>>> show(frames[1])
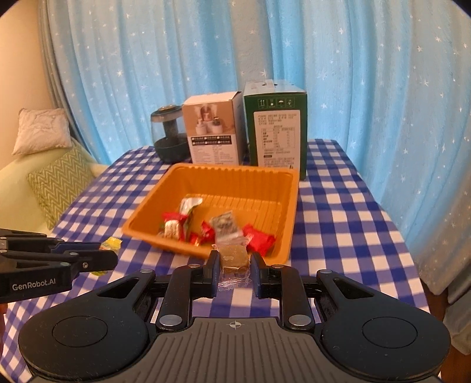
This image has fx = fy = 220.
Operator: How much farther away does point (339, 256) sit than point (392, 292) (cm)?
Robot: The depth of point (339, 256) exceeds that of point (392, 292) by 7.6 cm.
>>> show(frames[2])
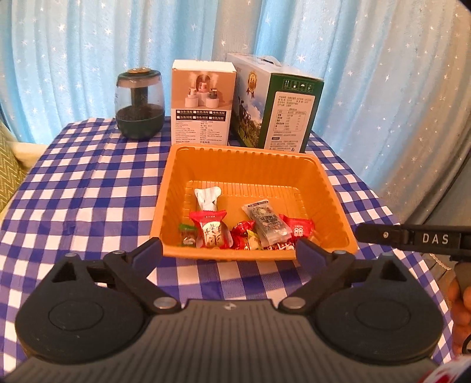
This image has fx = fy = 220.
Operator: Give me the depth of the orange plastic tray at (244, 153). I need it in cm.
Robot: In this image, the depth of the orange plastic tray at (244, 153) is roughly 38.4 cm.
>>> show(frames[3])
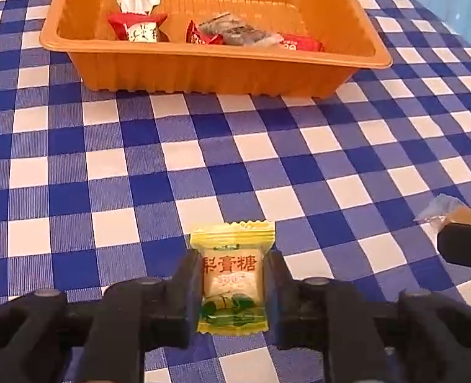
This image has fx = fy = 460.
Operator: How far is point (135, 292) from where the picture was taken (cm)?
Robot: Point (135, 292) is at a depth of 9.5 cm.
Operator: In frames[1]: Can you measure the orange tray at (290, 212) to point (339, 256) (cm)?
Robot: Taking depth into account, the orange tray at (290, 212) and point (339, 256) are 11.3 cm apart.
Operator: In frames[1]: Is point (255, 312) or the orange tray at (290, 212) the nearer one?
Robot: Of point (255, 312) and the orange tray at (290, 212), the lower depth value goes to point (255, 312).
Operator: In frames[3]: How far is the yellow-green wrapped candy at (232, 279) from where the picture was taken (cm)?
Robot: Looking through the camera, the yellow-green wrapped candy at (232, 279) is about 14.6 cm away.
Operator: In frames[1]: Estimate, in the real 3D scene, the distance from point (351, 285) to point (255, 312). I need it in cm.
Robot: Taking depth into account, point (351, 285) and point (255, 312) are 23.2 cm apart.
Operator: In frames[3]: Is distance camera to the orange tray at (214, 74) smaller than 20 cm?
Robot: No.
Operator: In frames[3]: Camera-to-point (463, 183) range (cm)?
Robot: From the look of it, point (463, 183) is 35.8 cm from the camera.
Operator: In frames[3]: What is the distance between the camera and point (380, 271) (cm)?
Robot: From the look of it, point (380, 271) is 29.4 cm from the camera.
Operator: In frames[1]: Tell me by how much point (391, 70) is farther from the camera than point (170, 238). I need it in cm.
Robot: The range offset of point (391, 70) beyond point (170, 238) is 10.6 cm.
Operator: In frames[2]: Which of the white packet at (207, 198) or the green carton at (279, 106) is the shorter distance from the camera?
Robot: Looking at the white packet at (207, 198) and the green carton at (279, 106), what sits nearer the lens is the white packet.
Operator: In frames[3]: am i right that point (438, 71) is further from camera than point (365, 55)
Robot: Yes.
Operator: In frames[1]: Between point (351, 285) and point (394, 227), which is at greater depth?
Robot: Seen from the camera, of point (351, 285) and point (394, 227) the further one is point (394, 227).
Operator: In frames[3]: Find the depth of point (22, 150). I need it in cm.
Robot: The depth at point (22, 150) is 31.5 cm.
